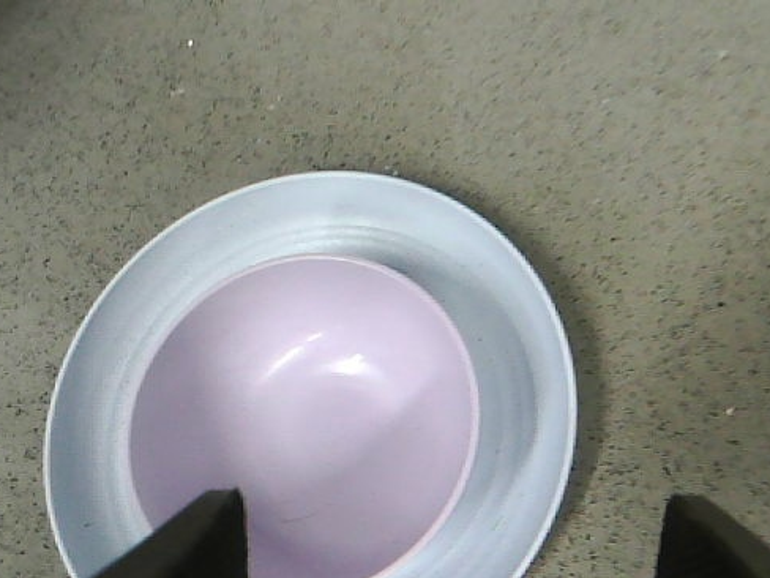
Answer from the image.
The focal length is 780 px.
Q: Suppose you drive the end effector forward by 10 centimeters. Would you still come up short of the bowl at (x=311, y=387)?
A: Yes.
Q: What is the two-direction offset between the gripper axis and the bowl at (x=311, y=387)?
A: Left: 0.063 meters; down: 0.069 meters.
